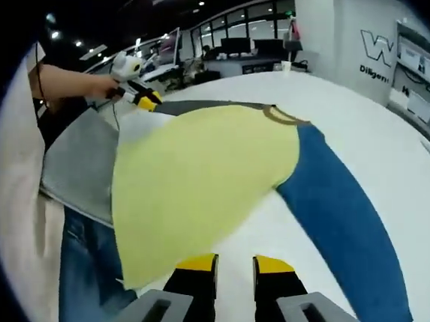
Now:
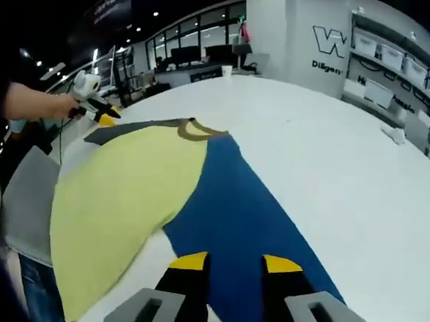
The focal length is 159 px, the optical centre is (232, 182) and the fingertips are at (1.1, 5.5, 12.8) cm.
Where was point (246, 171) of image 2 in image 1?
[333, 158]
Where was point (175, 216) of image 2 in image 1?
[285, 181]
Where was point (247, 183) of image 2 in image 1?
[335, 168]
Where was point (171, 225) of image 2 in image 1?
[285, 189]
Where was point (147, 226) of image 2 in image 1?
[259, 187]
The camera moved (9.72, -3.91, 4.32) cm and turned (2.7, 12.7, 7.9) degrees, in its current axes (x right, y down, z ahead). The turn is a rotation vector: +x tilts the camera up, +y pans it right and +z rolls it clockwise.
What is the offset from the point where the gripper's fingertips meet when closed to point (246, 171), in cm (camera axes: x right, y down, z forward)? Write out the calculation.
Same point in image 1: (333, 158)
Lens distortion: too large to triangulate
Depth ≈ 23.6 cm
Right of the camera = (x − centre x) × depth / focal length = (246 − 232) × 23.6 / 159 = 2.1 cm
Down from the camera = (y − centre y) × depth / focal length = (171 − 182) × 23.6 / 159 = -1.6 cm
From the fingertips = (right, down, depth) − fingertips = (2.1, -1.6, 23.6) − (1.1, 5.5, 12.8) = (1.0, -7.1, 10.8) cm
Would closing now pinch that exact spot? no
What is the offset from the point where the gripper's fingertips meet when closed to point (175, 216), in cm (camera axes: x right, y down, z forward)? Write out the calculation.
Same point in image 1: (285, 181)
Lens distortion: too large to triangulate
Depth ≈ 18.6 cm
Right of the camera ≈ -7.1 cm
Down from the camera ≈ 4.3 cm
From the fingertips = (right, down, depth) − fingertips = (-7.1, 4.3, 18.6) − (1.1, 5.5, 12.8) = (-8.2, -1.2, 5.8) cm
Would closing now pinch that exact spot? no
